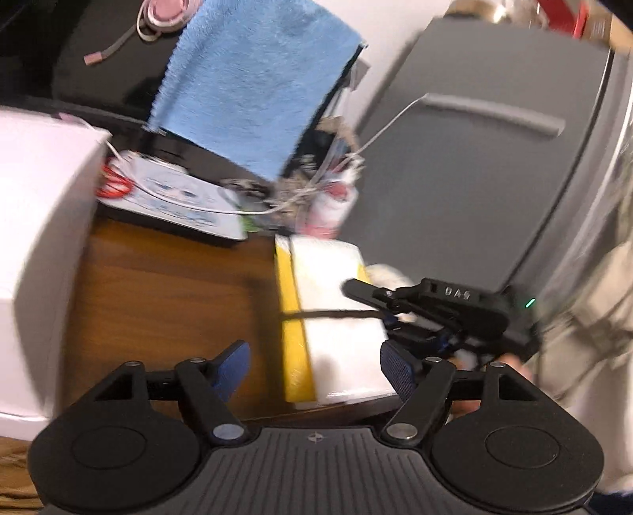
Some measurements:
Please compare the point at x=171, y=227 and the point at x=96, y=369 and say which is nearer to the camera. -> That would be the point at x=96, y=369.
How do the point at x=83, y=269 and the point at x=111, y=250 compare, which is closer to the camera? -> It looks like the point at x=83, y=269 is nearer.
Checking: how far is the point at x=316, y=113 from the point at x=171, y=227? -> Straight line: 14.9 inches.
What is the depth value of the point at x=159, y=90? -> Close to 12.7 inches.
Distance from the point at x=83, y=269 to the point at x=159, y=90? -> Just about 11.2 inches.
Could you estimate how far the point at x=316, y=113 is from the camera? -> Roughly 21.2 inches from the viewpoint.
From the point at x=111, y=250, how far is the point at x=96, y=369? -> Roughly 6.3 inches in a straight line.
